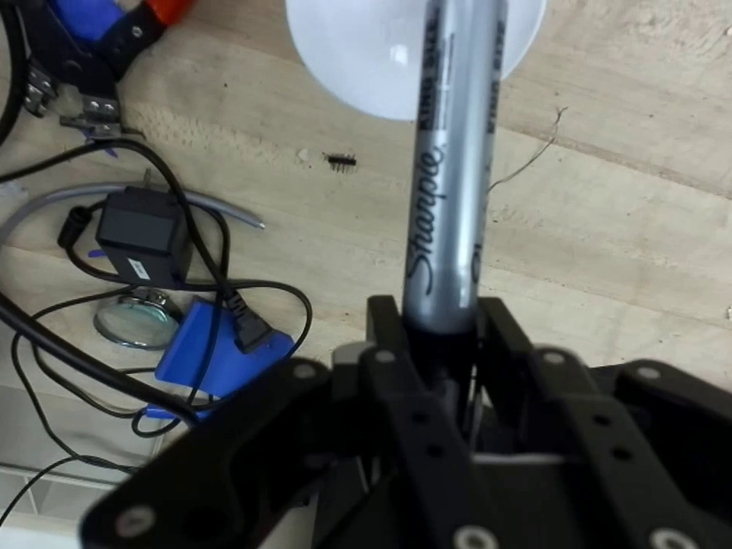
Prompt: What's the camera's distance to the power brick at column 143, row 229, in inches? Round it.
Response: ~11 in.

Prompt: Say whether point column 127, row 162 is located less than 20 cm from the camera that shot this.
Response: No.

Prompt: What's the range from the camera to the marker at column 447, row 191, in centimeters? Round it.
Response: ~14 cm.

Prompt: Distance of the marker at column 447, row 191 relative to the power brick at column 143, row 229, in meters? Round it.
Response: ~0.19 m.

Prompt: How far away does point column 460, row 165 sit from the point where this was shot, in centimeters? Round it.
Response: ~14 cm.

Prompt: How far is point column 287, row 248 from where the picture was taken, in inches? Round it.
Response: ~14 in.

